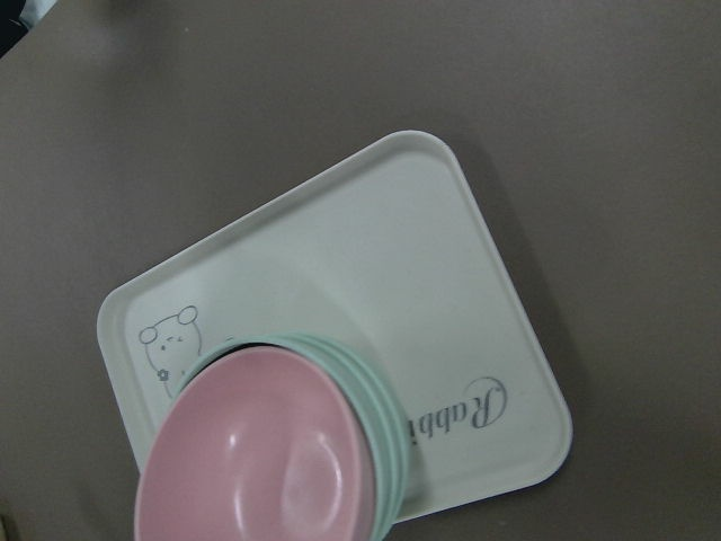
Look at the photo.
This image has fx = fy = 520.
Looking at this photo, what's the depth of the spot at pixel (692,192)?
It's 274 millimeters away.
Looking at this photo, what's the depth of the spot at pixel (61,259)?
It's 443 millimeters away.
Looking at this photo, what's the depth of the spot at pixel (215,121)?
It's 385 millimeters away.
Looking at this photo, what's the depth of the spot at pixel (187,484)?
It's 291 millimeters away.
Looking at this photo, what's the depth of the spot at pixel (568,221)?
It's 296 millimeters away.
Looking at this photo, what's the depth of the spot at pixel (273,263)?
It's 365 millimeters away.
